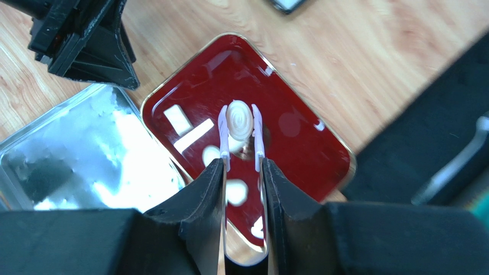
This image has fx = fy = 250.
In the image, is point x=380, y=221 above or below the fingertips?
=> below
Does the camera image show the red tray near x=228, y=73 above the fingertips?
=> yes
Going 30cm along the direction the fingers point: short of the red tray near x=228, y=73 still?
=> no
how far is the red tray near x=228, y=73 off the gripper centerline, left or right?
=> 1.7cm left
